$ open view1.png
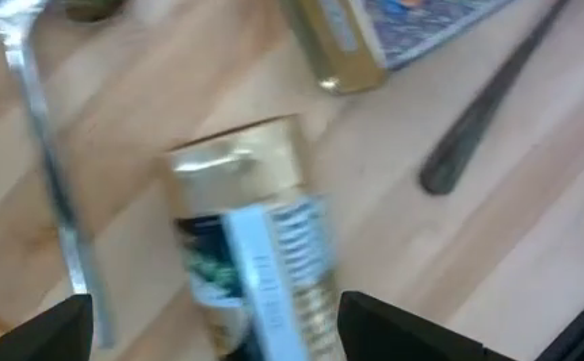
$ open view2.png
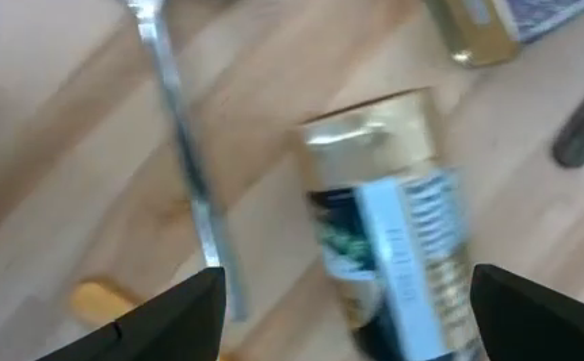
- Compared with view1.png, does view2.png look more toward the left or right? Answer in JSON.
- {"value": "left"}
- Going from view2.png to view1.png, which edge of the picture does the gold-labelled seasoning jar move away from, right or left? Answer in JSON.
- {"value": "right"}
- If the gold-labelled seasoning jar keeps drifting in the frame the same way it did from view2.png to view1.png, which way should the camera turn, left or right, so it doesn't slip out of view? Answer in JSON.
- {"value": "left"}
